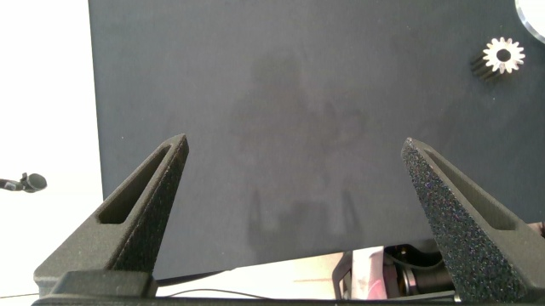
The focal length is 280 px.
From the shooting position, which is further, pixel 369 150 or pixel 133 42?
pixel 133 42

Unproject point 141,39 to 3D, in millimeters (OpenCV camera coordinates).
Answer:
(-182, -158, 383)

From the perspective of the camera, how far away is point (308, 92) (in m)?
0.352

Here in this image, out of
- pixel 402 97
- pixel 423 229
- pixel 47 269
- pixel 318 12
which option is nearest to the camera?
pixel 47 269

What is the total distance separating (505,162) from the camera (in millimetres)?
319

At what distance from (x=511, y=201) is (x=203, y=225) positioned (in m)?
0.362

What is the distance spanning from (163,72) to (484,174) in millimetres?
422

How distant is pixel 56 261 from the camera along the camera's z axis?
64mm

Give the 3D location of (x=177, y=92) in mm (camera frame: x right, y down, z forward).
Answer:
(-126, -81, 368)

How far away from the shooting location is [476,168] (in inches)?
12.64

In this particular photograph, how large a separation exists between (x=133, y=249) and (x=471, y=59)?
0.411m

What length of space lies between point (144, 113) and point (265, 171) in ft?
0.594

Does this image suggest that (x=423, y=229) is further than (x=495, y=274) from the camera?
Yes

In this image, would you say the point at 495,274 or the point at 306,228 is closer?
the point at 495,274

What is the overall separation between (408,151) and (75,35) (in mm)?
471

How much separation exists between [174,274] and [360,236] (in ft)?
0.758

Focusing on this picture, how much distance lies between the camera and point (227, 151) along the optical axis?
1.156ft

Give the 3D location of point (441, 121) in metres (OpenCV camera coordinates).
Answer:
(0.204, -0.037, 0.332)

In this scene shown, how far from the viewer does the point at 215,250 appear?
33.8 cm

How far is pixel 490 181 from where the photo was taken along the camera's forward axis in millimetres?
318

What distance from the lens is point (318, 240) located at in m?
0.328

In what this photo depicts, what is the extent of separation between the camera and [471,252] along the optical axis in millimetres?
81

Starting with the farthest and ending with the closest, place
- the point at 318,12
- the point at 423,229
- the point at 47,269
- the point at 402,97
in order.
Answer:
1. the point at 318,12
2. the point at 402,97
3. the point at 423,229
4. the point at 47,269
